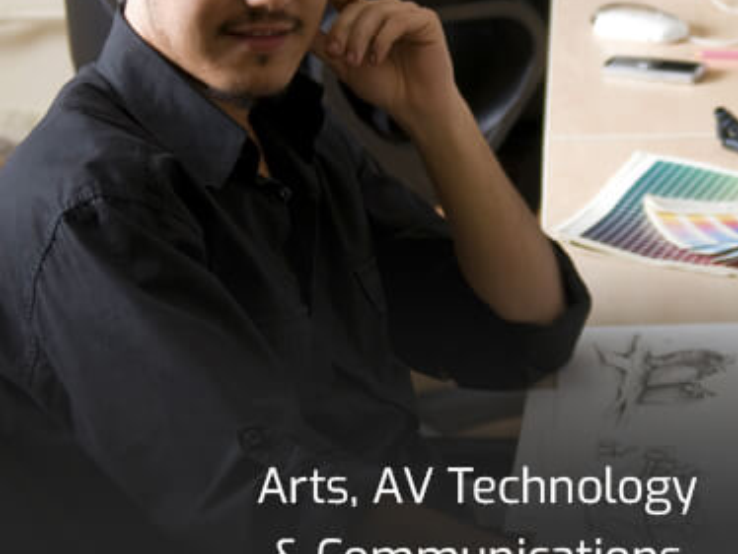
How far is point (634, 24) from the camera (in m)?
3.05
